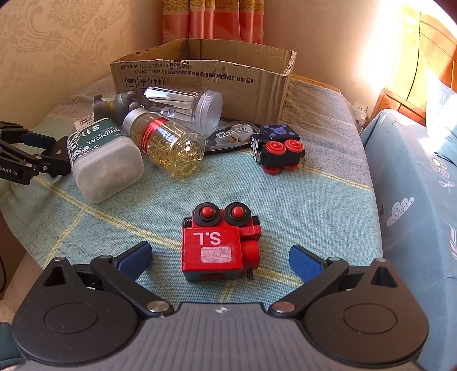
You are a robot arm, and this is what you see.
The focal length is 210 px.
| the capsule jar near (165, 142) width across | 4.2 cm |
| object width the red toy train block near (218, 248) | 4.8 cm |
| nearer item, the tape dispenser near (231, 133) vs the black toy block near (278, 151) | the black toy block |
